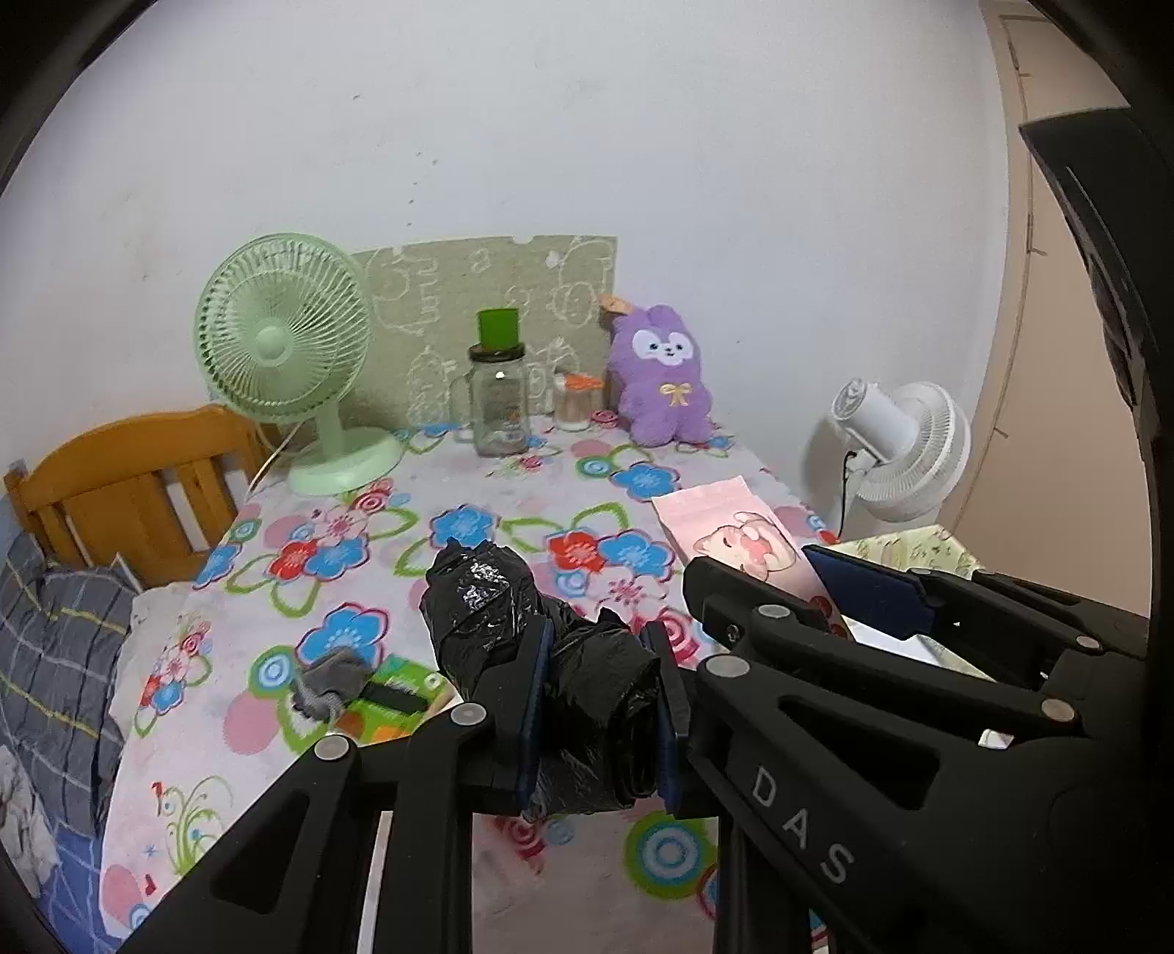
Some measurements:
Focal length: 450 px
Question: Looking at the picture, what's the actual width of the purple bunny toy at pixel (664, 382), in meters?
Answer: 0.141

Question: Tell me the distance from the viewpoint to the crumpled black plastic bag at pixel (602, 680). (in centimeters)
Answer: 9.2

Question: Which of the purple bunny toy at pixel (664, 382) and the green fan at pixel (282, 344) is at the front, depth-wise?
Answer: green fan

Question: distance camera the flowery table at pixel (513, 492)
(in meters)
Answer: 0.510

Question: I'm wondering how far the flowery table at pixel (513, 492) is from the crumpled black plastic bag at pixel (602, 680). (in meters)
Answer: 0.432

